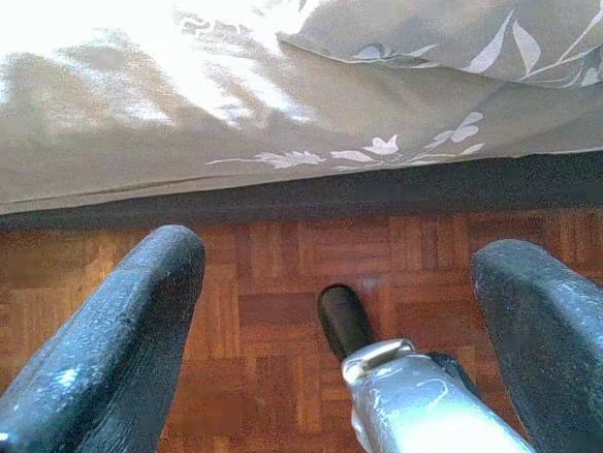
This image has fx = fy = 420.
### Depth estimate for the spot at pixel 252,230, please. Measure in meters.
0.699 m.

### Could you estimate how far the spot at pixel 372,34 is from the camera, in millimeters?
189 mm.

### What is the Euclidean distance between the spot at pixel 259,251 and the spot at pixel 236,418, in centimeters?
28.5 cm.

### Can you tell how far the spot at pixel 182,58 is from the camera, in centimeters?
25.4 cm.

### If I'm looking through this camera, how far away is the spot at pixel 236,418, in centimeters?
70.0 cm.

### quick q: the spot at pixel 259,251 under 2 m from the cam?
Yes.

